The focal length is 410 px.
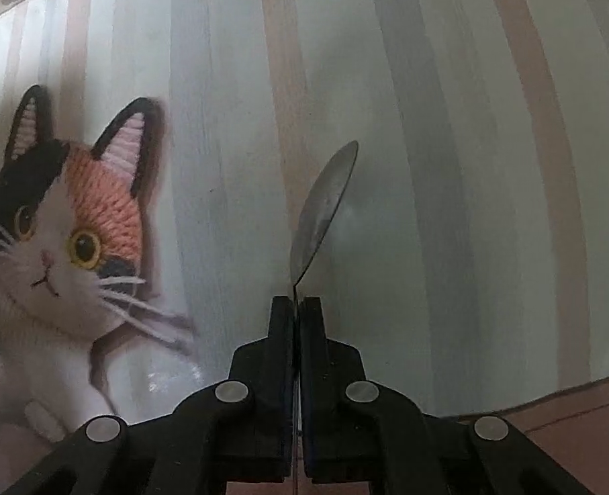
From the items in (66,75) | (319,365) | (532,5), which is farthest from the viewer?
(66,75)

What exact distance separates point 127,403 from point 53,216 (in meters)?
0.09

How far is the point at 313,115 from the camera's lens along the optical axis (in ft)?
0.47

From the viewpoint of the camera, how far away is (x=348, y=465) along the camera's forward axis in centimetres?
6.9

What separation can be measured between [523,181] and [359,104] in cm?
6.6

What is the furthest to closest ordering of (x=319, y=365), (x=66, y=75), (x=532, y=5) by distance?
(x=66, y=75) > (x=532, y=5) > (x=319, y=365)

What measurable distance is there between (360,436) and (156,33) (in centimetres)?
16.6

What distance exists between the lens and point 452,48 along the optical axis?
13.4 cm

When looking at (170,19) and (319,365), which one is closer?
(319,365)

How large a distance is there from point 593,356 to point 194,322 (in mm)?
158

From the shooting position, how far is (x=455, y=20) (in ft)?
0.43

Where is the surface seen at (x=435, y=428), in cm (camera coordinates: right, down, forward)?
(2.6, 3.6, 7.4)

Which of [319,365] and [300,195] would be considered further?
[300,195]

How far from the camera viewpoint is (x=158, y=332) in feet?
0.51

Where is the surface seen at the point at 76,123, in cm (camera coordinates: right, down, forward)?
(-10.3, -5.4, 16.0)

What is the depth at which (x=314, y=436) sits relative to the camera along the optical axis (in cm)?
7.3

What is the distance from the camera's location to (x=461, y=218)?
0.14 meters

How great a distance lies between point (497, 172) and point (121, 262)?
0.15m

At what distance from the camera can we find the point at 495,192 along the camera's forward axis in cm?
13.5

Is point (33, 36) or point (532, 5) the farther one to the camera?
point (33, 36)

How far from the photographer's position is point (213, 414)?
0.07 meters

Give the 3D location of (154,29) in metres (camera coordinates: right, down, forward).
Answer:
(-0.064, -0.093, 0.151)

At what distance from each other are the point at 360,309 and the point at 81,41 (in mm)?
172
